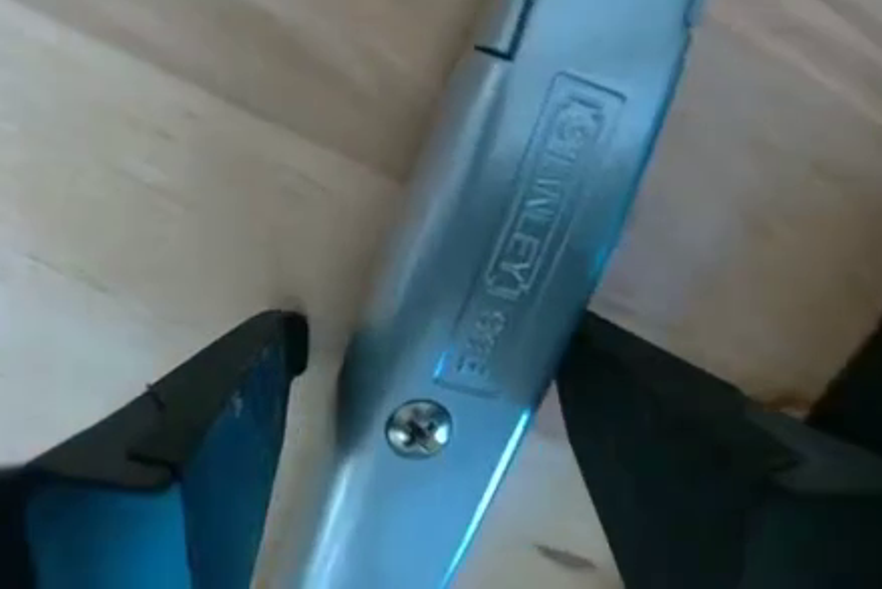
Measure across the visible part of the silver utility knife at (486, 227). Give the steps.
Actual size ≈ 2.7 cm
Endpoints: (408, 197), (603, 272)
Size in the image = √((603 − 408)² + (272 − 197)²) = 209 px
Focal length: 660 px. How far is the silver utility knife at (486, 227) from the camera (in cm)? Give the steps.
Distance from the camera = focal length × actual size / size in the image = 660 × 2.7 / 209 = 8.5 cm
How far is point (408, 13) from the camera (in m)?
0.091
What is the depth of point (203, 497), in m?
0.064
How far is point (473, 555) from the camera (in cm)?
12.1
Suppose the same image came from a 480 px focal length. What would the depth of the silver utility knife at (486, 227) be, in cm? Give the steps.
Distance from the camera = focal length × actual size / size in the image = 480 × 2.7 / 209 = 6.2 cm
